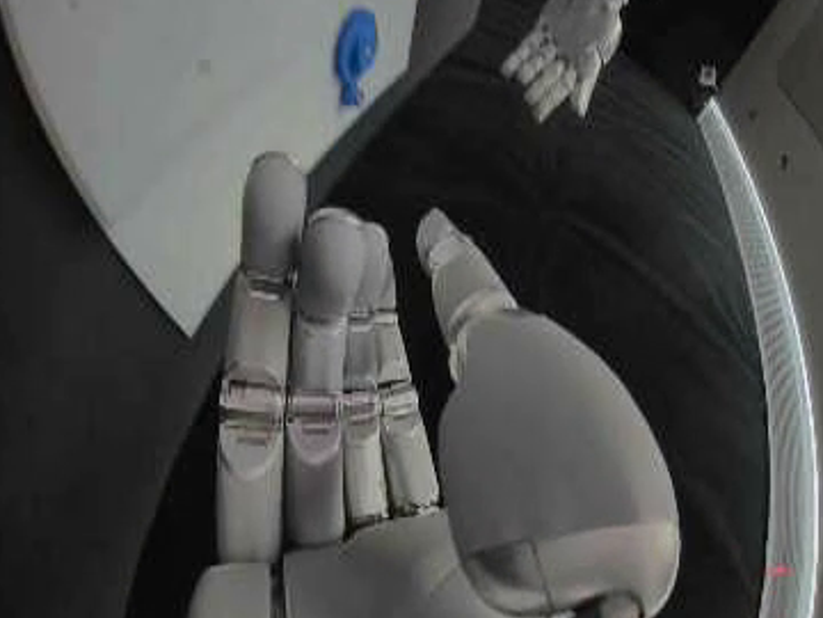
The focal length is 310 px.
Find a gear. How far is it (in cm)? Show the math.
Position in the image: (355, 49)
Edge pixels: (348, 107), (360, 7)
Apparent size = √((360 - 348)² + (107 - 7)²) = 101 px
Real size ≈ 8.2 cm
Distance = focal length × real size / apparent size = 310 × 8.2 / 101 = 25.2 cm
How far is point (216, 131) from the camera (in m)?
0.149
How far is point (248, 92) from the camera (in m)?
0.159
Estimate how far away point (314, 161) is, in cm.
28.5
